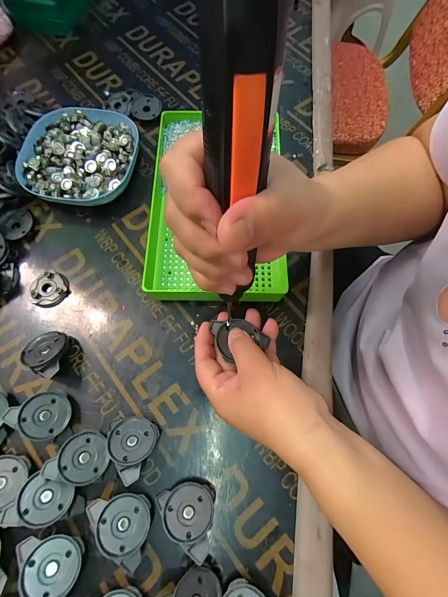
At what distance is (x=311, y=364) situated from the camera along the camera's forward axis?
296 millimetres

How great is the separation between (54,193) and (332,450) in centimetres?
39.5

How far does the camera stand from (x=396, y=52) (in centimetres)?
90.6

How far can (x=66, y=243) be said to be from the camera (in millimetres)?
352

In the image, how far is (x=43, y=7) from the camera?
1.452 ft

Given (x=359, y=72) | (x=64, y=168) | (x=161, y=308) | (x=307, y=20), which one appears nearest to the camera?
(x=161, y=308)

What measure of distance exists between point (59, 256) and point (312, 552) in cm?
39.1

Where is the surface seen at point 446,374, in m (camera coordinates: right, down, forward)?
(0.158, 0.054, 0.208)

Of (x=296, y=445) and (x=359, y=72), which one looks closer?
(x=296, y=445)

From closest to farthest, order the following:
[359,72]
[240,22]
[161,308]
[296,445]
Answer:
[240,22]
[296,445]
[161,308]
[359,72]

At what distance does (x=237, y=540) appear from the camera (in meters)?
0.258

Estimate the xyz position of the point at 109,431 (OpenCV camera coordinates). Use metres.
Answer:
(-0.108, 0.125, 0.275)

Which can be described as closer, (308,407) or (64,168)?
(308,407)

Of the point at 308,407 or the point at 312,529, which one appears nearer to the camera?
the point at 308,407

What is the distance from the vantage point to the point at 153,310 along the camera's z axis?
32.6 centimetres

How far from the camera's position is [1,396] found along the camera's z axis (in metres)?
0.285

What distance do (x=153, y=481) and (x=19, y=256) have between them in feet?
0.955

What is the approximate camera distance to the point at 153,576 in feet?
0.820

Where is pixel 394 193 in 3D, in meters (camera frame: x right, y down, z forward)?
(0.148, -0.092, 0.255)

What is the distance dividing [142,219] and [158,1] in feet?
1.448

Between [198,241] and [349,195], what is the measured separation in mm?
129

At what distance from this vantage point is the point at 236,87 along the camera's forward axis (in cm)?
10.3

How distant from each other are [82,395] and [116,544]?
132 mm
